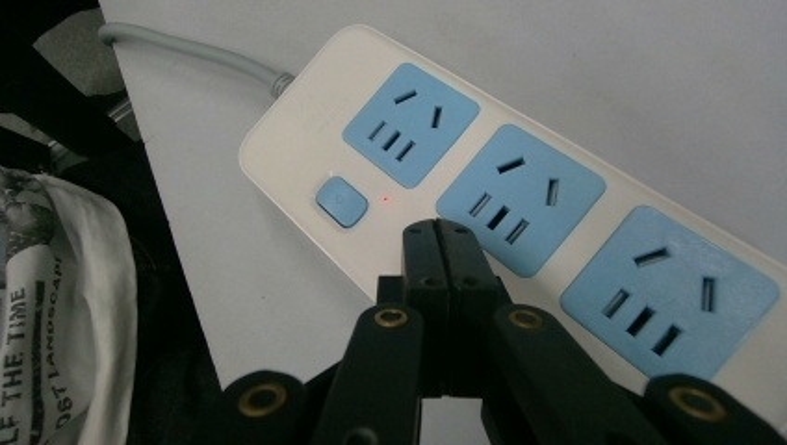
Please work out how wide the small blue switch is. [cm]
approximately 1.1 centimeters
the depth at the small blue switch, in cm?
approximately 12.8 centimeters
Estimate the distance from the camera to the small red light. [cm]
approximately 12.3 centimeters
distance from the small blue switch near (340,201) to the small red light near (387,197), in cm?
approximately 1.5 centimeters
